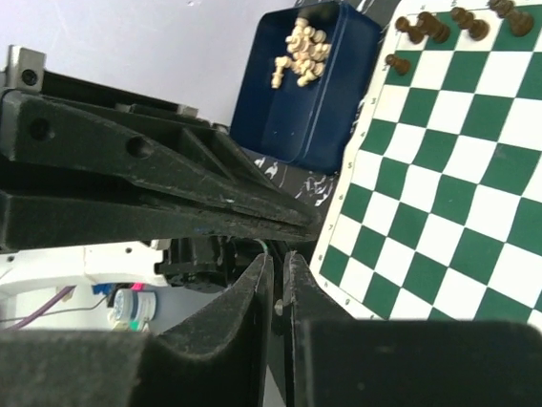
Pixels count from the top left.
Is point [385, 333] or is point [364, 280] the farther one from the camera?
Point [364, 280] is farther.

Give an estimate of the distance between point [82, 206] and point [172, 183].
Roughly 33 mm.

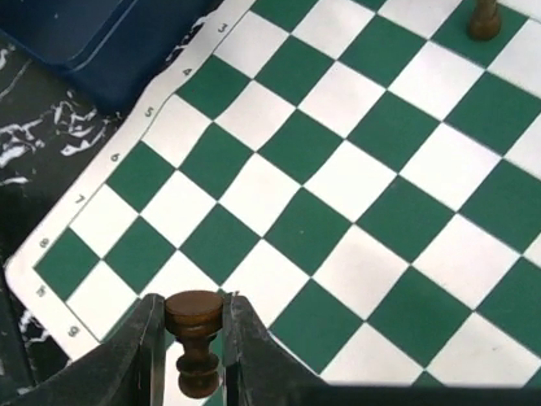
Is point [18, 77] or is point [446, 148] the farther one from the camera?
Point [18, 77] is farther.

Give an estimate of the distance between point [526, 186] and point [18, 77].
Roughly 354 mm.

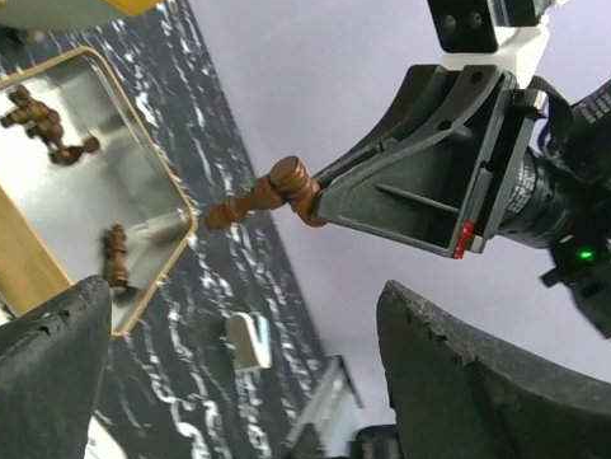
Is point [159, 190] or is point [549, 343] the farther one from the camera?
Point [549, 343] is farther.

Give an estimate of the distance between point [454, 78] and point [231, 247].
Roughly 416 mm.

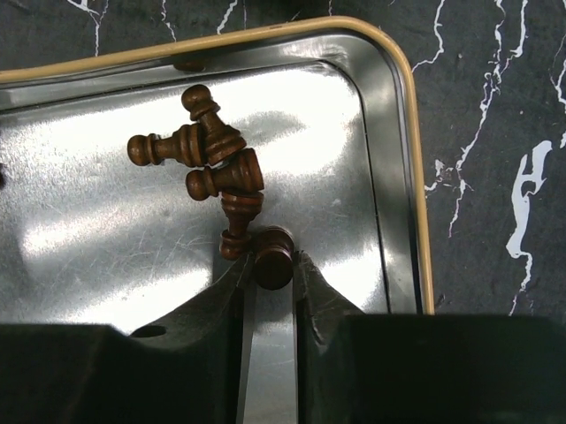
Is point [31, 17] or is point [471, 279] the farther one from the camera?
Point [471, 279] is farther.

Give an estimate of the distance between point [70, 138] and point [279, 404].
Roughly 141 mm.

